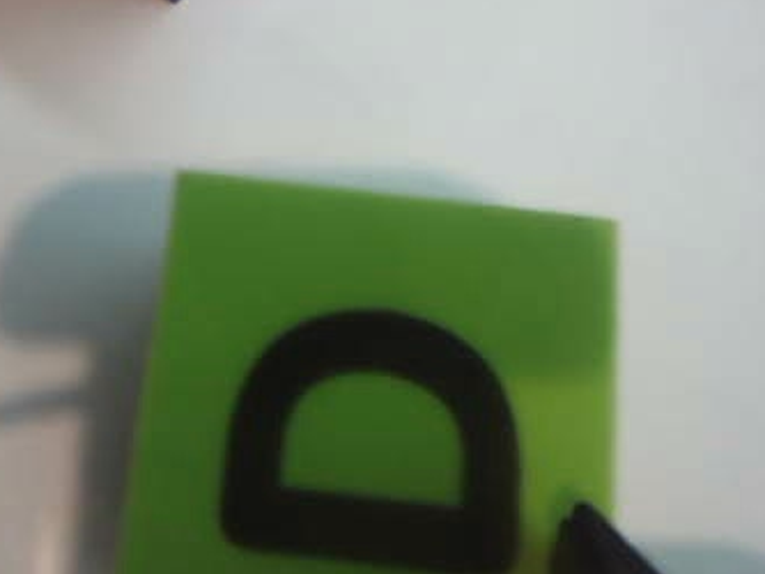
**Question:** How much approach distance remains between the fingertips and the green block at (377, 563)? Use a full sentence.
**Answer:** The axial distance from the jaws to the green block at (377, 563) is 0.8 centimeters.

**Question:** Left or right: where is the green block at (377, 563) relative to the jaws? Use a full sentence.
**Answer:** To bring the tool in line with the green block at (377, 563), nudge it right.

